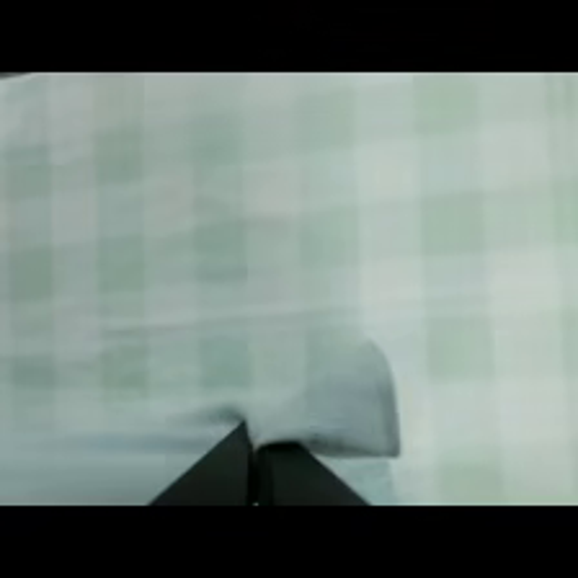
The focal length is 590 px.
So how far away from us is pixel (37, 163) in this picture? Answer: Roughly 18.6 in.
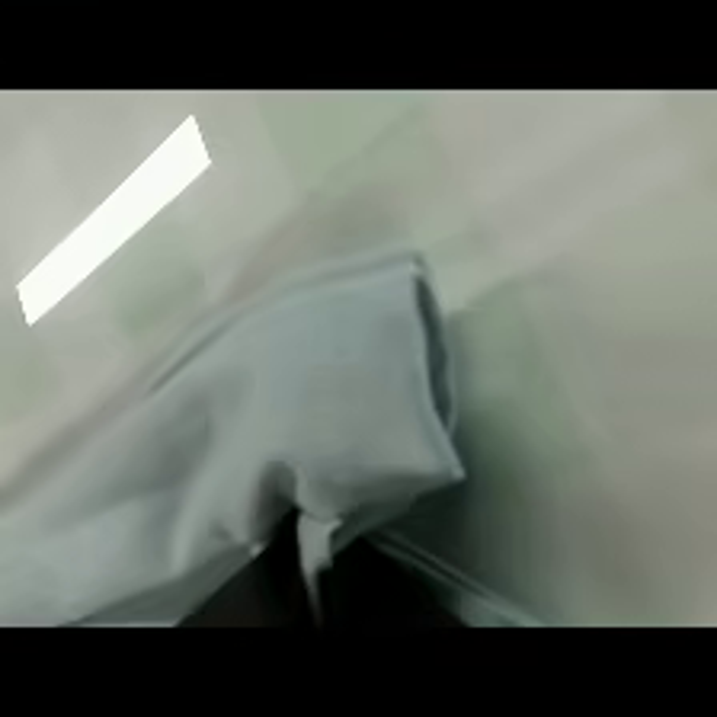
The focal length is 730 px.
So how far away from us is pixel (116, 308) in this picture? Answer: Roughly 8.9 in.
